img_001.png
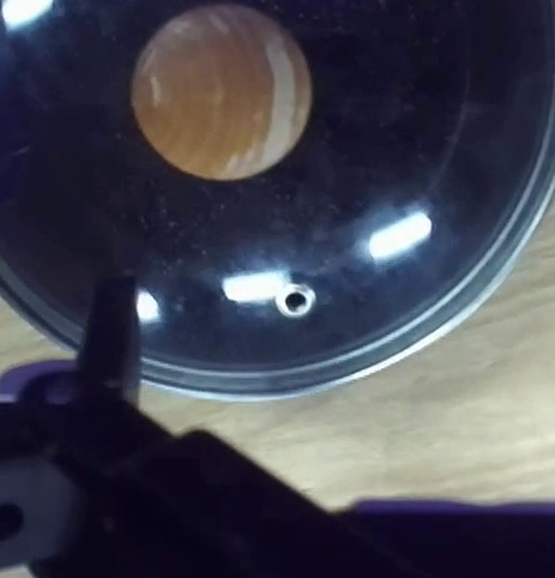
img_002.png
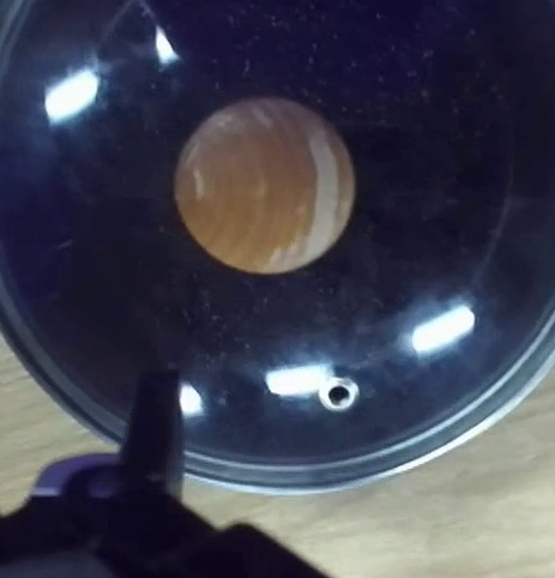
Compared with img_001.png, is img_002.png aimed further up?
yes

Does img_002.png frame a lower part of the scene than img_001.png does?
no

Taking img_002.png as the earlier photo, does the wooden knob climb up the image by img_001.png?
yes

